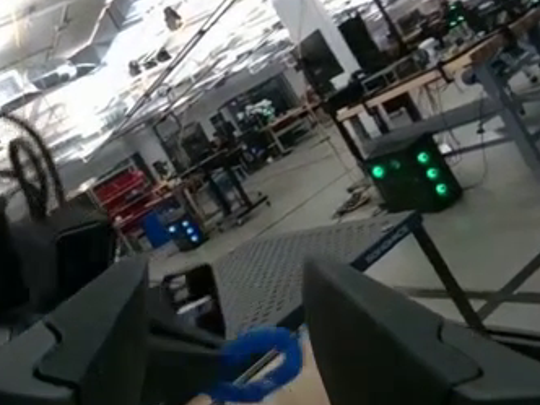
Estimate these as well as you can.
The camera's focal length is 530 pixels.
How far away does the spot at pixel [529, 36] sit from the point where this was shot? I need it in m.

3.37

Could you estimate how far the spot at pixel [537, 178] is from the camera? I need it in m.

3.26

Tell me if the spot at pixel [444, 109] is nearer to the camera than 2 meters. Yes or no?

no

